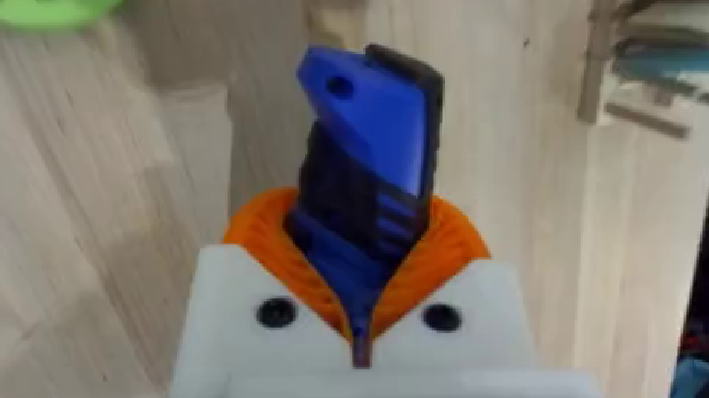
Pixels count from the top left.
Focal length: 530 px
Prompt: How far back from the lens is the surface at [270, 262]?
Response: ~6 inches

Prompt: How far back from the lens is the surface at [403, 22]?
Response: ~11 inches

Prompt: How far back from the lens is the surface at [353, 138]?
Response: ~6 inches

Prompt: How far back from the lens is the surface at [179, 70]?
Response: ~10 inches

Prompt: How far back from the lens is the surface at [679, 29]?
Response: ~11 inches

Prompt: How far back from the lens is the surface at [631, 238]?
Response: ~18 inches

